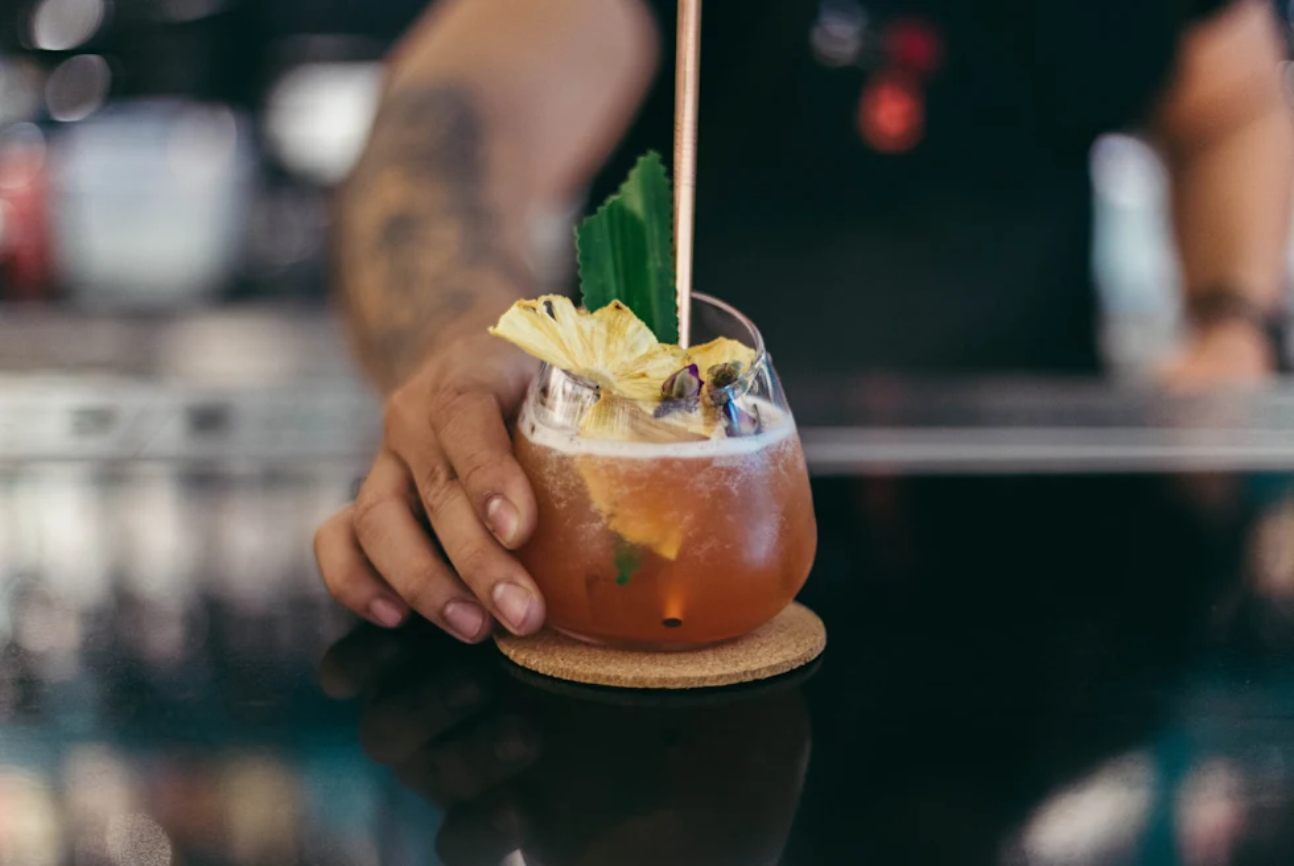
**Question:** Sanity check: how long is the cork coaster really? Say it as you would aloud.
**Answer:** ten centimetres

**Question:** Could you estimate how far the glass rim is from the camera? Say it as you would aloud.
**Answer:** sixty centimetres

**Question:** How long does the glass rim measure from end to end? Say it as you would aloud.
**Answer:** seven centimetres

